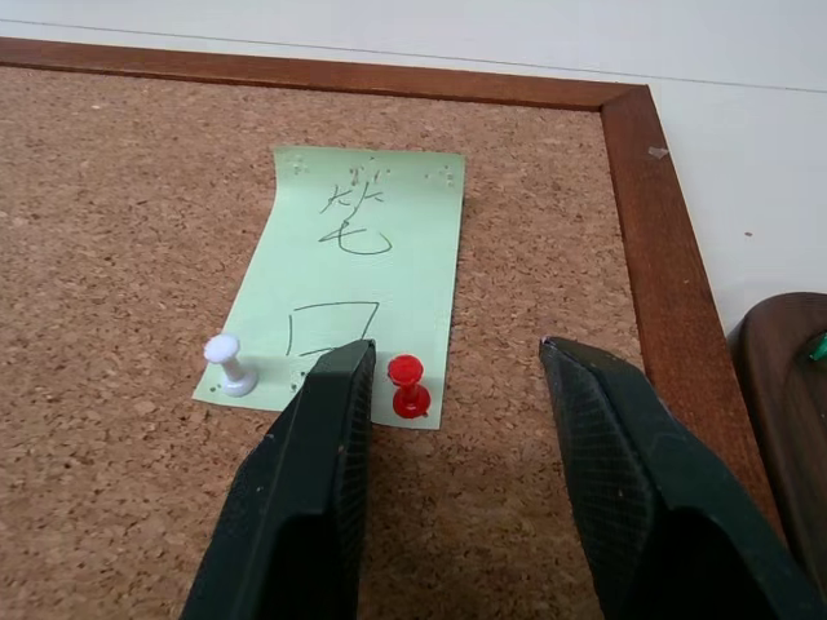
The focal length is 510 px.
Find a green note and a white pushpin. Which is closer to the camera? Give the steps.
Green note: at (354, 261), depth ≈ 12.6 cm
White pushpin: at (222, 348), depth ≈ 9.5 cm
Comparison: 9.5 < 12.6
Closer to the camera: white pushpin
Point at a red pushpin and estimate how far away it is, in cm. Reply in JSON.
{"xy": [411, 399], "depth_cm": 10.1}
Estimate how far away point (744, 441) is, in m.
0.096
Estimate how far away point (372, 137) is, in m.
0.162
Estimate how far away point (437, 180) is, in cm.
13.4
